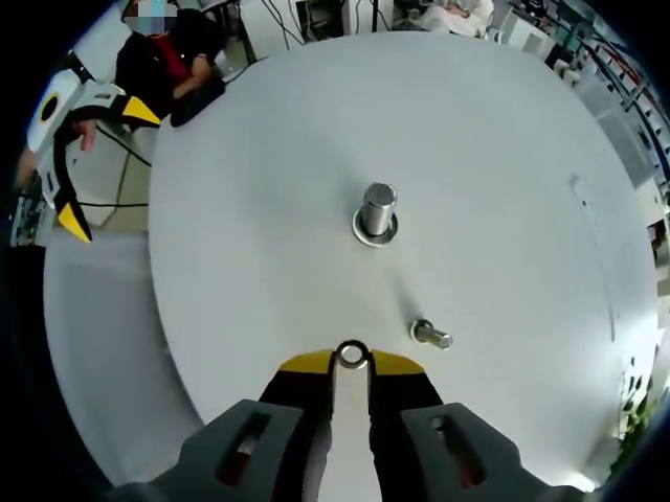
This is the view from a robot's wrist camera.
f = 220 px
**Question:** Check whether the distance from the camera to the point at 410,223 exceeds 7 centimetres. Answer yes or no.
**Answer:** Yes.

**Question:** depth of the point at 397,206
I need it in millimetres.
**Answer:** 188 millimetres.

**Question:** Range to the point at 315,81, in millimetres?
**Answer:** 234 millimetres.

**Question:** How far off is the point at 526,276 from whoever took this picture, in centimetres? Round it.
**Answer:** 17 centimetres.

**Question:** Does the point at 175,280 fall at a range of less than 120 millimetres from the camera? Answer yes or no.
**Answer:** No.

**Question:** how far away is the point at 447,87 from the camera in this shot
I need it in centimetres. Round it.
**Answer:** 22 centimetres.

